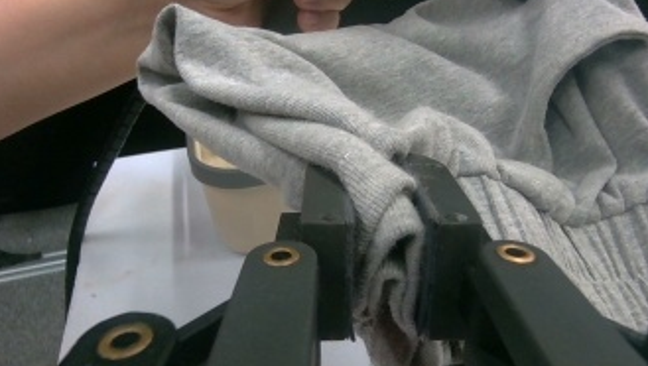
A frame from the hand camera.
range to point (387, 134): 10.4 centimetres
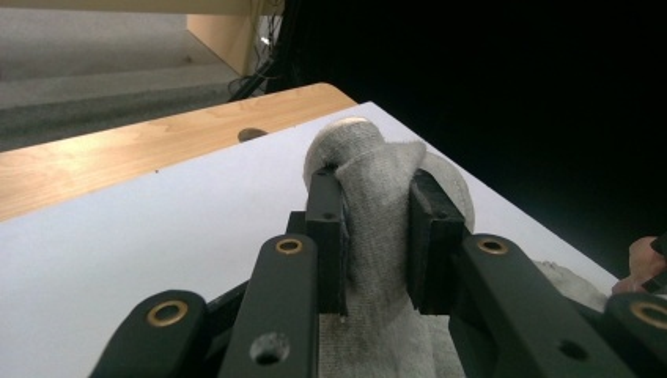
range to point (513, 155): 88.0 centimetres
